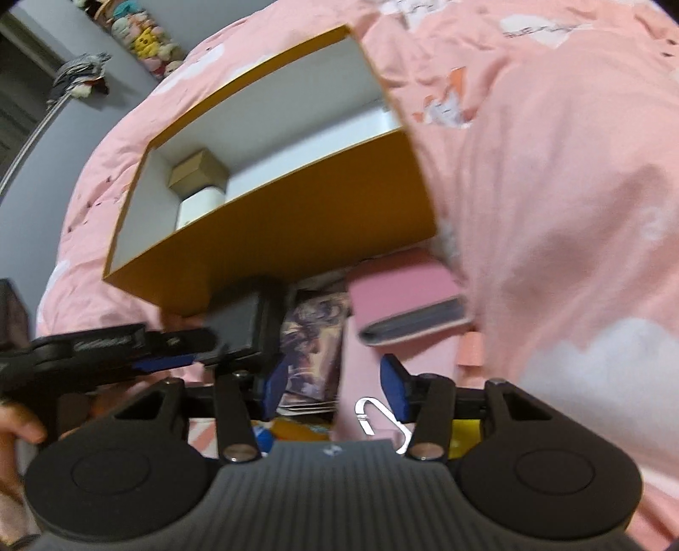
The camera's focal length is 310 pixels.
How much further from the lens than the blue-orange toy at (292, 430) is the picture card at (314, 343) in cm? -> 5.0 cm farther.
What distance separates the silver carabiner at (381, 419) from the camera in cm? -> I'd estimate 18.5 cm.
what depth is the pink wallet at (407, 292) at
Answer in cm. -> It's 21.2 cm away.
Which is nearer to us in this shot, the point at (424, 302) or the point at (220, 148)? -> the point at (424, 302)
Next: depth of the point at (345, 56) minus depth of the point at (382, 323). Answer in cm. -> by 8.3 cm
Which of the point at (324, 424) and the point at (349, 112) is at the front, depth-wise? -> The nearer one is the point at (324, 424).
